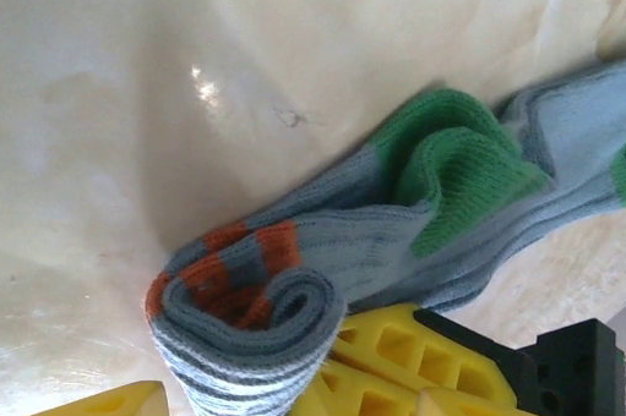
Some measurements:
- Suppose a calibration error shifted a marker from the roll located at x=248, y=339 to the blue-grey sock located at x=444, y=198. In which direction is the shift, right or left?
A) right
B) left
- A) right
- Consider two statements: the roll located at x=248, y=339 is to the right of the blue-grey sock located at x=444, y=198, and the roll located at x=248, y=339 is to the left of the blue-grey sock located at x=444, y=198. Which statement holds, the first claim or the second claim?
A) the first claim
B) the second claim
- B) the second claim
